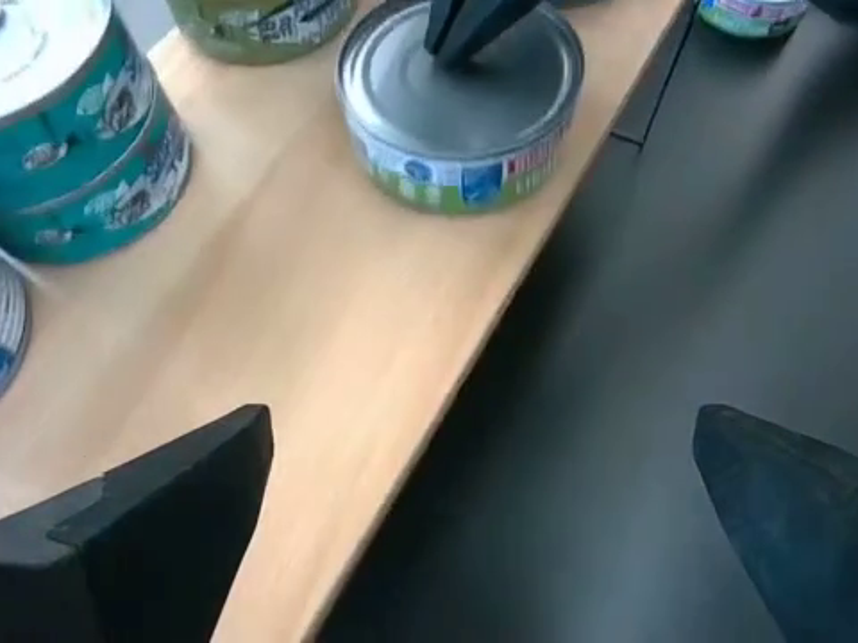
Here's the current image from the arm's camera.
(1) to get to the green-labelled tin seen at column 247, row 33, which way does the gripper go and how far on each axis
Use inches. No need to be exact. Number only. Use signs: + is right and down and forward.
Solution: (-3, -3, 6)
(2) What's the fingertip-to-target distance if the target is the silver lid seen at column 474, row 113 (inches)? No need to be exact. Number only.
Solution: 5
